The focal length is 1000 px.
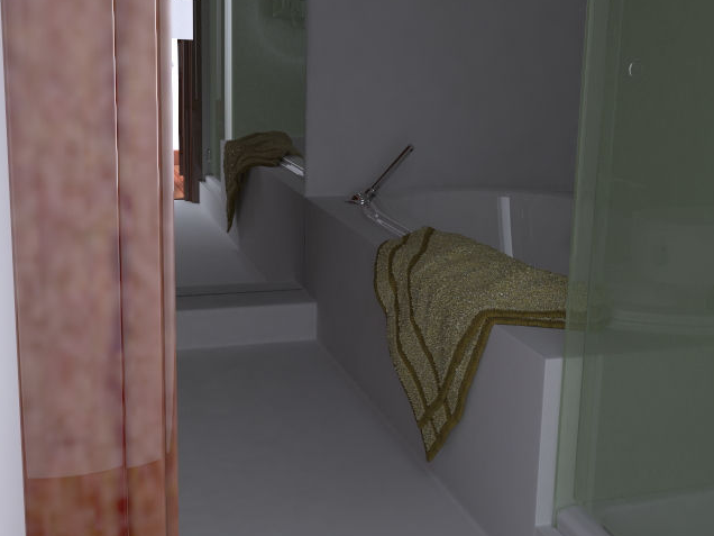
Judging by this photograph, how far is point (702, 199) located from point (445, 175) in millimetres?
2162

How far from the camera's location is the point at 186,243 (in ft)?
10.9

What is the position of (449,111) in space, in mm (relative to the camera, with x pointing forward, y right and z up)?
(3500, 328, 553)

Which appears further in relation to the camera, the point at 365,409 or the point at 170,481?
the point at 365,409

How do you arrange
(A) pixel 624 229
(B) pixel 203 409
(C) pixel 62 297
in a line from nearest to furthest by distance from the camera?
(C) pixel 62 297 → (A) pixel 624 229 → (B) pixel 203 409

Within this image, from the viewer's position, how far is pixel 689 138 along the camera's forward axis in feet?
4.68

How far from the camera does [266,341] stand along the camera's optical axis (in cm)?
330

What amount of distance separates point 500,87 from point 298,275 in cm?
99

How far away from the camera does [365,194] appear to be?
3307 mm

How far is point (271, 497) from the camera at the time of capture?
7.33 feet

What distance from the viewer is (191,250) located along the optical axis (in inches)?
131

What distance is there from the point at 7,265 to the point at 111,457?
13cm

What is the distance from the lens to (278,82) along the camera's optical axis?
3.28 m

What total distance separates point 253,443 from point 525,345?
93 centimetres

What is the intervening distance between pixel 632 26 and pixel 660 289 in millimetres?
422

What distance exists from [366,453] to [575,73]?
1812 millimetres

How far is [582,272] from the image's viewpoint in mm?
1729

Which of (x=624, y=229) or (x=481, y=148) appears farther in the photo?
(x=481, y=148)

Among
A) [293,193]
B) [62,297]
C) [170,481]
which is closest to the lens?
[62,297]

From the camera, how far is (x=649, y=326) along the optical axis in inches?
61.3

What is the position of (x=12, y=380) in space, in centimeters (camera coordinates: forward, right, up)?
(63, -21, -7)

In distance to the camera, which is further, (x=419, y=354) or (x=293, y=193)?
(x=293, y=193)

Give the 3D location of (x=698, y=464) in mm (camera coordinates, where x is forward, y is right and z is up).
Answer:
(1451, 505, -291)
